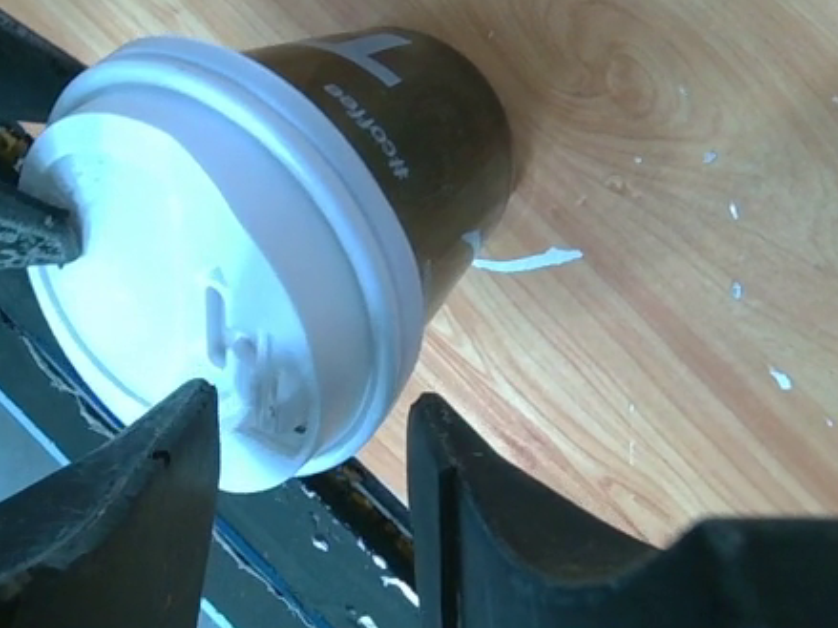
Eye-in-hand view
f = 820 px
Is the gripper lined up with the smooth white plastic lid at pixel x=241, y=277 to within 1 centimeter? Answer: No.
